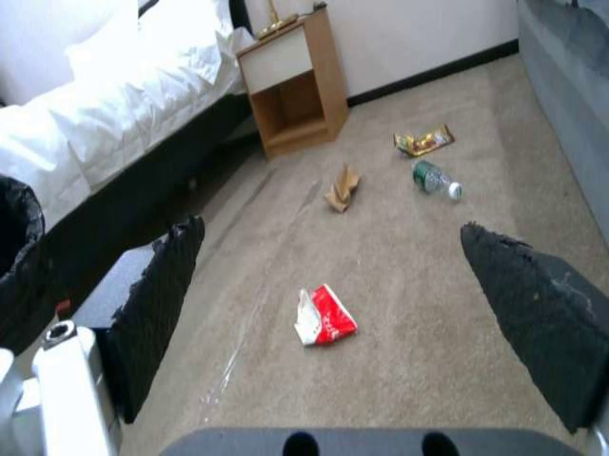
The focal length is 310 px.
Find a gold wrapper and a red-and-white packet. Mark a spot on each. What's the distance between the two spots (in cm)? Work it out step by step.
Gold wrapper: at (413, 146), depth ≈ 110.4 cm
Red-and-white packet: at (324, 322), depth ≈ 66.9 cm
Difference in the image plane ≈ 51.1 cm
Depth difference = 110.4 - 66.9 = 43.5 cm
Total distance = √(difference in the image plane² + depth difference²) = √(51.1² + 43.5²) = 67.1 cm
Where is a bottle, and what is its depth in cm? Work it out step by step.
Position in the image: (430, 179)
Edges: (413, 168), (460, 197)
Apparent span = √((460 - 413)² + (197 - 168)²) = 55 px
True span ≈ 15.0 cm
Depth = focal length × true span / apparent span = 310 × 15.0 / 55 = 84.5 cm
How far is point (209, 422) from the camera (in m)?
0.61
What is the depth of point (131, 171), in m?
1.08
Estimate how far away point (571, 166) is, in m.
0.71
